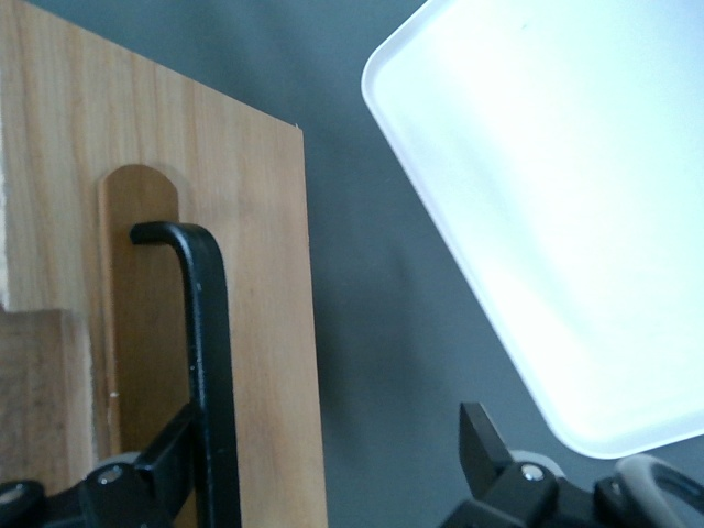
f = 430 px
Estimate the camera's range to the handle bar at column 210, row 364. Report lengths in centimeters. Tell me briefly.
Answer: Estimated at 13.1cm.
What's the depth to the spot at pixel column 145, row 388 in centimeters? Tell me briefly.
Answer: It's roughly 14.3cm from the lens.
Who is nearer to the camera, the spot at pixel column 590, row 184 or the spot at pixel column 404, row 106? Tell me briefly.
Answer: It's the spot at pixel column 590, row 184.
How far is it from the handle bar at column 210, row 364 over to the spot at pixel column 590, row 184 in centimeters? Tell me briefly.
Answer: Looks like 29.3cm.
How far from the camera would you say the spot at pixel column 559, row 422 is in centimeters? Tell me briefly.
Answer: It's roughly 32.2cm from the lens.
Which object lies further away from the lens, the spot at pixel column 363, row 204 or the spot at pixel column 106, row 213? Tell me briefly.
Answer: The spot at pixel column 363, row 204 is the farther one.
